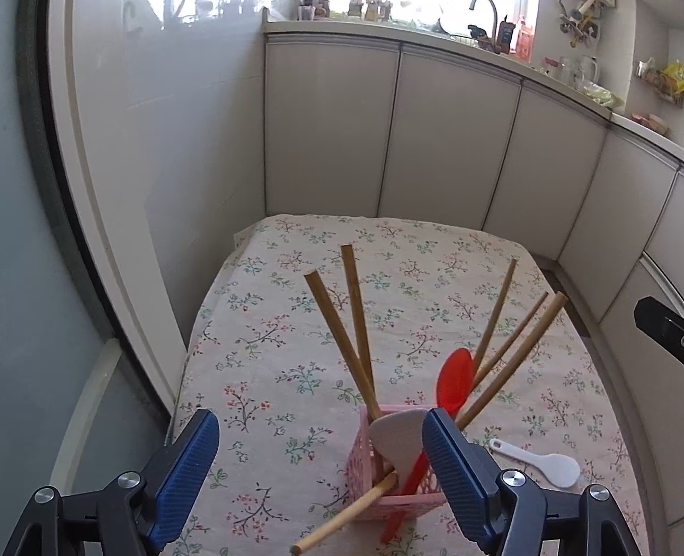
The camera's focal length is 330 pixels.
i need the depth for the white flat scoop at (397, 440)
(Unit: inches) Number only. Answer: 8.1
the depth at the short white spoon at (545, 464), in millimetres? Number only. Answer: 282
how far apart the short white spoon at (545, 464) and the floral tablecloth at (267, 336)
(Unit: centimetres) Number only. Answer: 38.1
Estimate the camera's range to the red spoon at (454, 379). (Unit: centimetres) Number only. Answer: 20.4
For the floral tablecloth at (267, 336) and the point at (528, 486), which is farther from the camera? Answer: floral tablecloth at (267, 336)
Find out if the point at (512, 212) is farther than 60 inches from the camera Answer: no
